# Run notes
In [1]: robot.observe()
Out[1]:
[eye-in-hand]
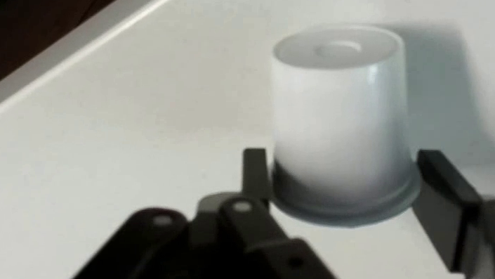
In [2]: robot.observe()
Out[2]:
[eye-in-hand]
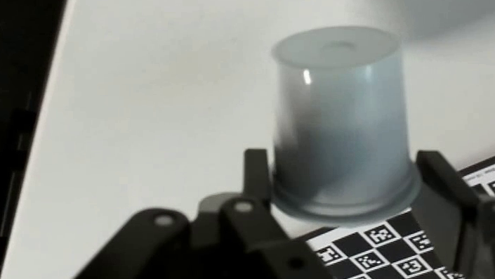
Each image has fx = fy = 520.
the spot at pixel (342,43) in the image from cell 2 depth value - 149 mm
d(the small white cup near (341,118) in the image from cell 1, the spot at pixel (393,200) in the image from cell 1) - 31 mm
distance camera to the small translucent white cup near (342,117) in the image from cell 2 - 138 mm
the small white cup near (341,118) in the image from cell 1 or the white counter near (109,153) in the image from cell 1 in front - the small white cup
